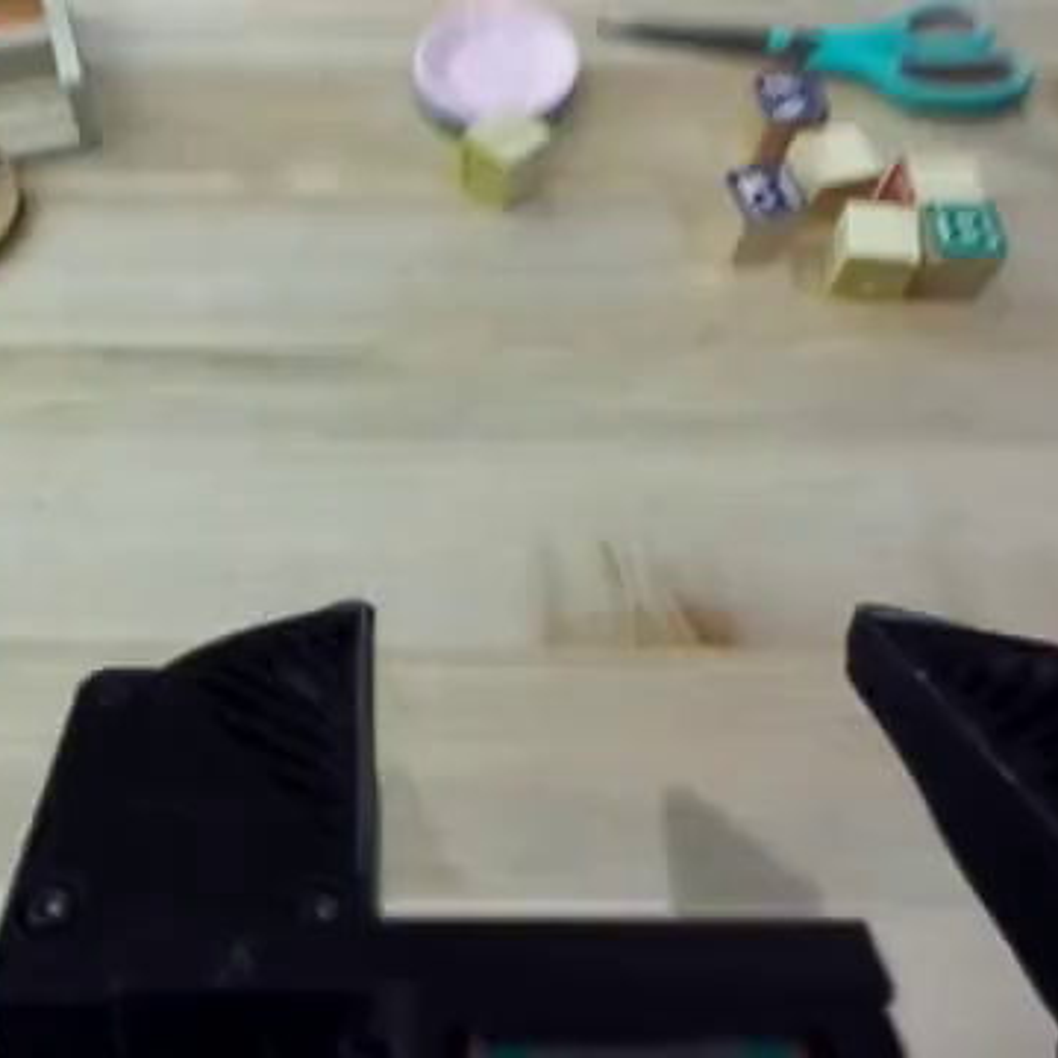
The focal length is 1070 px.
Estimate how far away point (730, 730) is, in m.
0.386
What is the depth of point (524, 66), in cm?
53.3
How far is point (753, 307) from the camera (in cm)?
47.2
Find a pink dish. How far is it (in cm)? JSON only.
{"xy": [498, 57], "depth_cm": 53.7}
